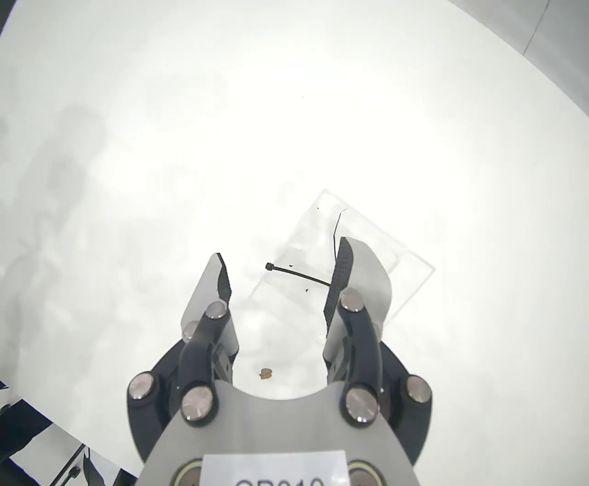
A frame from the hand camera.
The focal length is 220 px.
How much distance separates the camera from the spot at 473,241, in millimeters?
Around 182 millimeters.
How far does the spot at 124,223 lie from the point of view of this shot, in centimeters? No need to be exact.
Around 20 centimeters.
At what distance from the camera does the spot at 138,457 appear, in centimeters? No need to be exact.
Around 24 centimeters.
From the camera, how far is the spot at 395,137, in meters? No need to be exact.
Around 0.18 meters.
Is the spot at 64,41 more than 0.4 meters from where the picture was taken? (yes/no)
No.
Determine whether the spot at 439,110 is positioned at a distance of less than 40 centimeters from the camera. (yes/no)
Yes.
